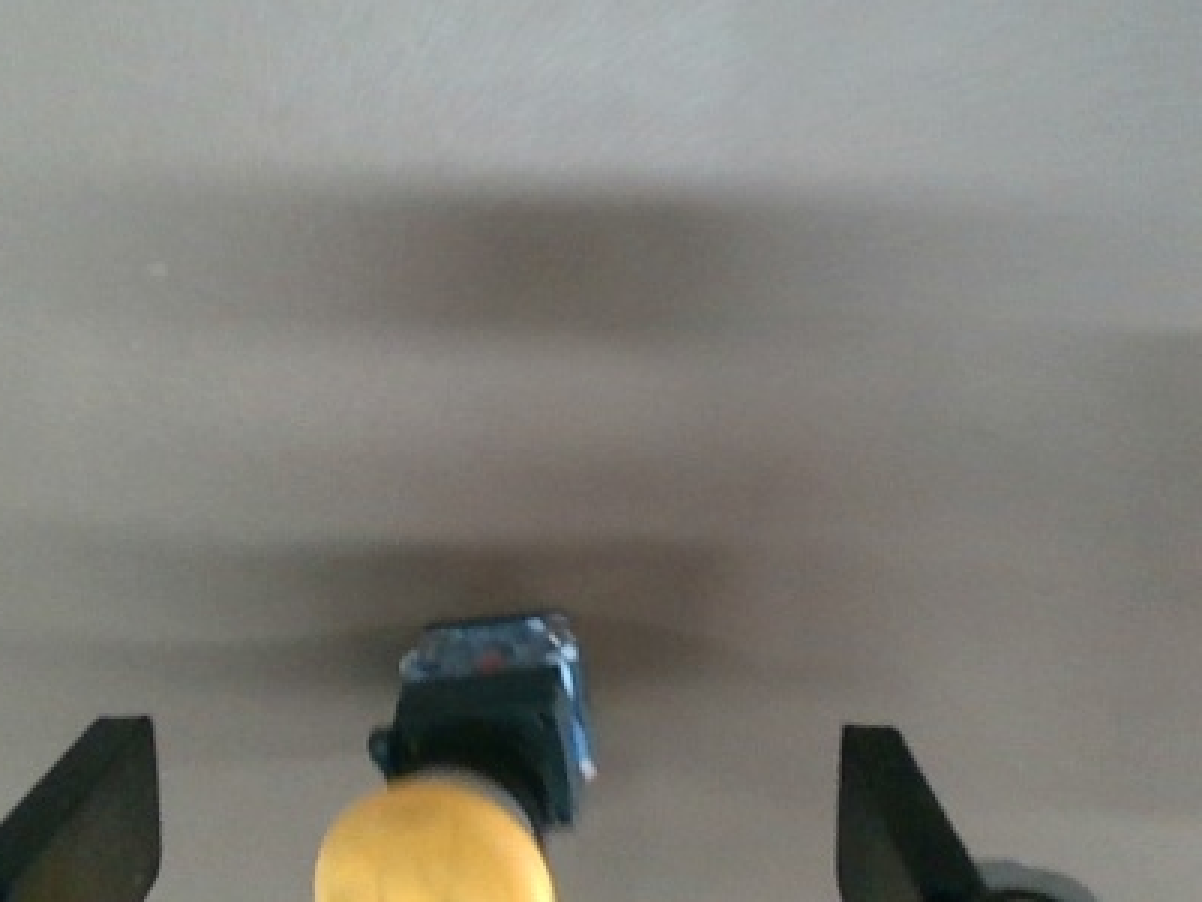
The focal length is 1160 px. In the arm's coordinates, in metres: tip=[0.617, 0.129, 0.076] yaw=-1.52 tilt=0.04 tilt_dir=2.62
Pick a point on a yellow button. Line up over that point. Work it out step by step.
Yellow button: pixel (448, 870)
Spot straight below the gripper: (540, 555)
Gap right in the picture: about -0.010 m
Gap up in the picture: about -0.023 m
Picture right, in the arm's axes = (cos(yaw), sin(yaw)) = (cos(-1.52), sin(-1.52)) = (0.051, -0.999)
Picture up, in the arm's axes = (-sin(yaw), cos(yaw)) = (0.999, 0.051)
Move = gap right * picture right + gap up * picture up = -0.010 * (0.051, -0.999) + (-0.023) * (0.999, 0.051) = (-0.023, 0.009) m
Target = tip + move = (0.617, 0.129) + (-0.023, 0.009) = (0.594, 0.138) m
Length of the move = sqrt((-0.023)^2 + 0.009^2) = 0.025 m
Lined up to begin with (within 0.02 m)? 0.025 >= 0.02, so no
